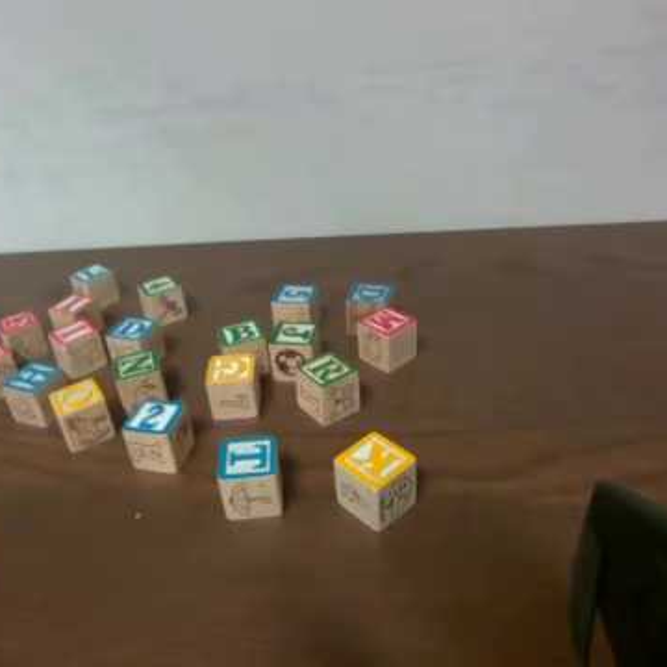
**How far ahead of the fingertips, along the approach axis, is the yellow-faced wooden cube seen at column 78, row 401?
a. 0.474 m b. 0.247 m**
b. 0.247 m

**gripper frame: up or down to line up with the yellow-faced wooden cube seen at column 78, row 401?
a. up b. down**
b. down

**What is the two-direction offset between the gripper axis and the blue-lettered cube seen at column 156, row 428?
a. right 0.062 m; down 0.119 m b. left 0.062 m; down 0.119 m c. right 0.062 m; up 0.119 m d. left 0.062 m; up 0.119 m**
b. left 0.062 m; down 0.119 m

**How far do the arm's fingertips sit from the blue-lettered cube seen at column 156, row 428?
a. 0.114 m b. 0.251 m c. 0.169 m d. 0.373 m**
b. 0.251 m

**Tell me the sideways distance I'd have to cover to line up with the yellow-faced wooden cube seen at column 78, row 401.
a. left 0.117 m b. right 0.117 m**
a. left 0.117 m

